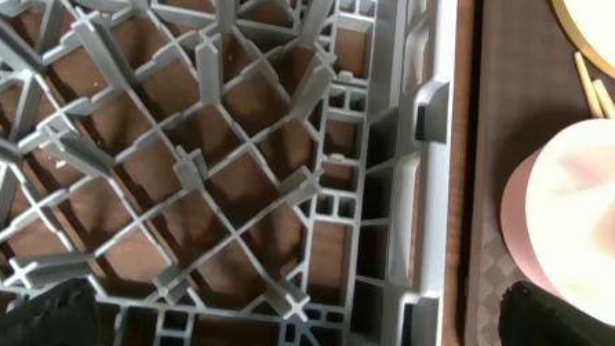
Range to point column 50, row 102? 26.2 cm
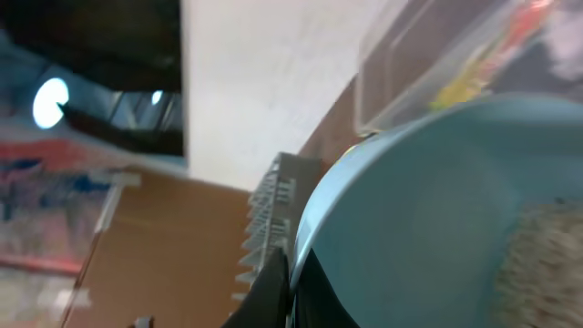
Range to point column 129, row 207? 115.9 cm
